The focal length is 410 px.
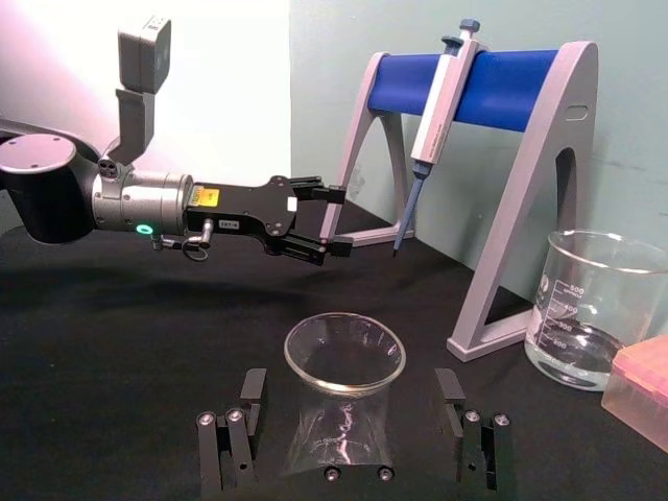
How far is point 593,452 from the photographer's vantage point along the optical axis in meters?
0.29

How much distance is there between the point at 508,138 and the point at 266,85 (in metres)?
0.71

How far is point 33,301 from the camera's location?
17.40 inches

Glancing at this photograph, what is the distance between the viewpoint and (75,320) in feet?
1.35

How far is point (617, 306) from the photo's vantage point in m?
0.32

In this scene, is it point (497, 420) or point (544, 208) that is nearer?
point (497, 420)

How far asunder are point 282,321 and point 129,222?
17.3 centimetres

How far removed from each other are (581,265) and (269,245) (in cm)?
25.3

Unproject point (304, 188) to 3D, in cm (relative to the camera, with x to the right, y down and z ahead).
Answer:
(-2.7, -6.2, 40.8)

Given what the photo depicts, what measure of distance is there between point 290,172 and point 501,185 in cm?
72.0

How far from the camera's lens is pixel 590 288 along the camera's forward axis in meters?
0.32

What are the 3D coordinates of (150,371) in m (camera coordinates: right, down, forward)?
(-0.153, 0.102, 0.346)

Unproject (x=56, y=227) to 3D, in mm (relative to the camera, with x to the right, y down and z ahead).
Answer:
(-233, -20, 345)

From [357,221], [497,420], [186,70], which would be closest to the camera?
[497,420]

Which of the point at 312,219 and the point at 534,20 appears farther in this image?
the point at 312,219

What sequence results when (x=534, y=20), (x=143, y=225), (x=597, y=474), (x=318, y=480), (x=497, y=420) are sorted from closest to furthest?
(x=318, y=480)
(x=497, y=420)
(x=597, y=474)
(x=143, y=225)
(x=534, y=20)

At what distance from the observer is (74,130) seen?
2.942ft

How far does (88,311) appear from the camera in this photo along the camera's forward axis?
42.8 cm

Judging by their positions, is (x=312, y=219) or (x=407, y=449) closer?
(x=407, y=449)

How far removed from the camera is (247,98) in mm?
1015

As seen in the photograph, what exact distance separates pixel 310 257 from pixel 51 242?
227 millimetres

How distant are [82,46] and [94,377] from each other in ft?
2.62

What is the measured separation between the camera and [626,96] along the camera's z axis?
367 millimetres
